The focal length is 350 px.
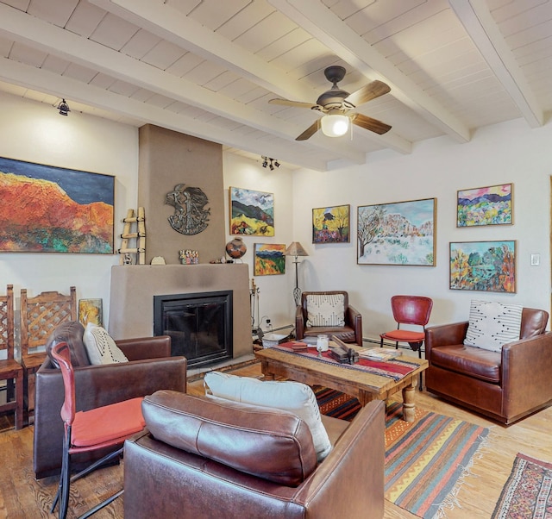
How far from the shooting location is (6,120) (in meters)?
3.14

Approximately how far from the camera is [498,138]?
3.79 m

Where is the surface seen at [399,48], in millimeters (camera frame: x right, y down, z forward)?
(836, -1425, 2393)

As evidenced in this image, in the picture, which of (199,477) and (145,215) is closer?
(199,477)

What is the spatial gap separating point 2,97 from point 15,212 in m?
1.01

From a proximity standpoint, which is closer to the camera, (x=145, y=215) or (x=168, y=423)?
(x=168, y=423)

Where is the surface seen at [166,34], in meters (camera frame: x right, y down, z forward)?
(-0.63, -1.29, 2.03)

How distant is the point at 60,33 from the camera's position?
2174 mm

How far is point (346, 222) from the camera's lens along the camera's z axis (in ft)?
17.0

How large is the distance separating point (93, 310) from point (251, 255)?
231cm

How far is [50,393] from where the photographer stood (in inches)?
79.4

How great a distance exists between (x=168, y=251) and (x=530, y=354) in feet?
11.7

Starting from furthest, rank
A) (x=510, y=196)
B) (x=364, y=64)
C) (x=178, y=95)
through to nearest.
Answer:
(x=510, y=196), (x=178, y=95), (x=364, y=64)

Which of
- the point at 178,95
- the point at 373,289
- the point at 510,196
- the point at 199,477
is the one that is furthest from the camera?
the point at 373,289

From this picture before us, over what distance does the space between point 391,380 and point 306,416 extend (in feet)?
4.74

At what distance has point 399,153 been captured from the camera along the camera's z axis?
14.9 ft

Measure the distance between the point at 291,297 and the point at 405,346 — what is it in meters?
2.01

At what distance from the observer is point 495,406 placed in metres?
2.77

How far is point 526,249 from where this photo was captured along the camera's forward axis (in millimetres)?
3613

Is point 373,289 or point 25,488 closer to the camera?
point 25,488

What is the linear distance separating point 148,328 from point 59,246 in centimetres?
118

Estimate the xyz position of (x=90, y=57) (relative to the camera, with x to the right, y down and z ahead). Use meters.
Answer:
(-1.20, -1.31, 2.30)

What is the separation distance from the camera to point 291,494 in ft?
3.24
